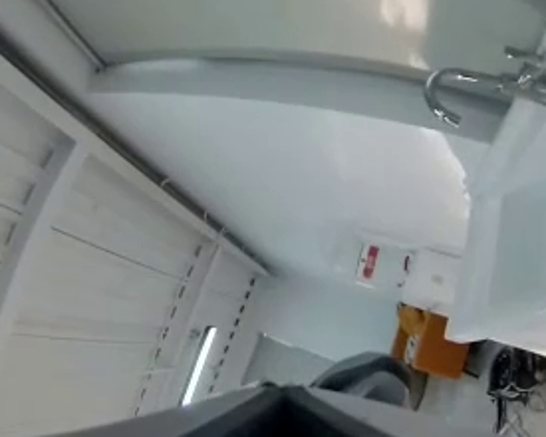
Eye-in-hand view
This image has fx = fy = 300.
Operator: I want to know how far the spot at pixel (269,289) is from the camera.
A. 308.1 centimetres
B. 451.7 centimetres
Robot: B. 451.7 centimetres
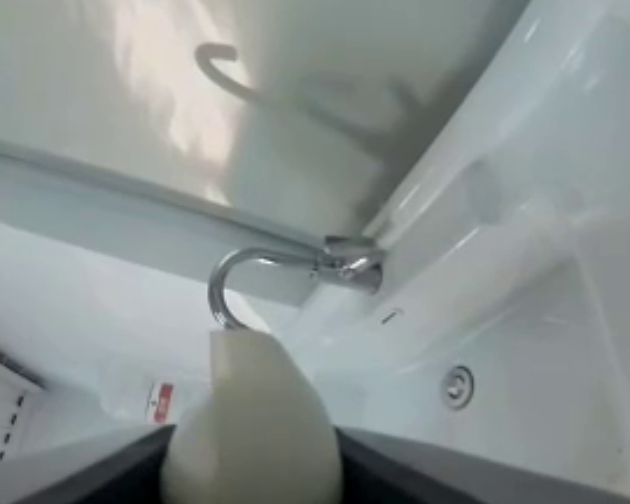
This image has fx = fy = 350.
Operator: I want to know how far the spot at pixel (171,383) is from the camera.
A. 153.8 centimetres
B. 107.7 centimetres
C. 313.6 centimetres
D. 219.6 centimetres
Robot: A. 153.8 centimetres
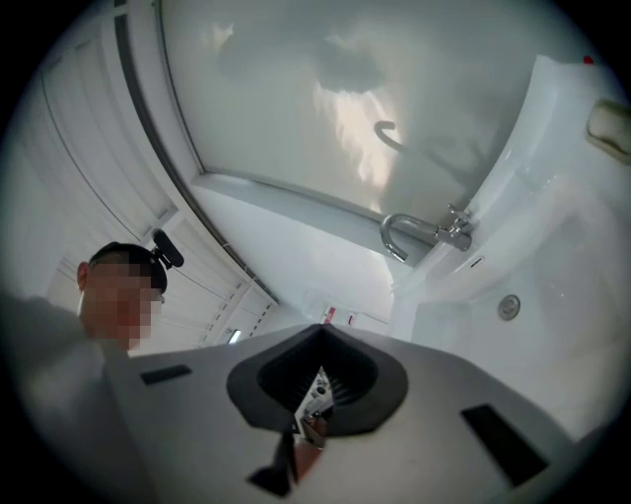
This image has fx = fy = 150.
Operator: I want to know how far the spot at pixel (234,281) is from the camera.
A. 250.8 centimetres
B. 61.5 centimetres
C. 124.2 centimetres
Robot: A. 250.8 centimetres
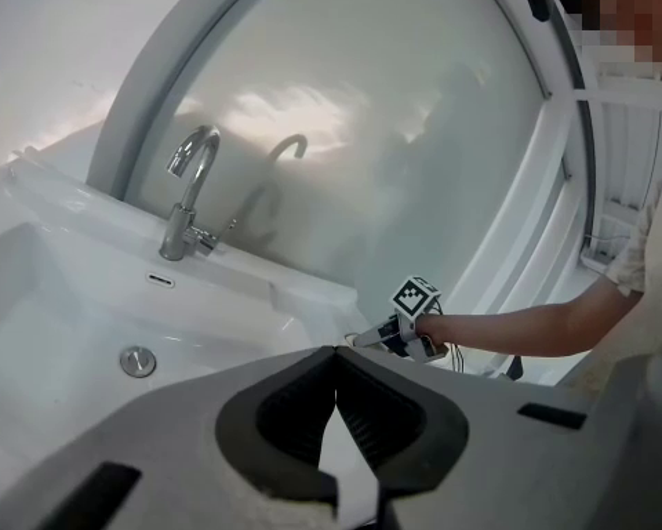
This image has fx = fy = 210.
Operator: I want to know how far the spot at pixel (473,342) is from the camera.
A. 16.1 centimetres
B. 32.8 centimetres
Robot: B. 32.8 centimetres
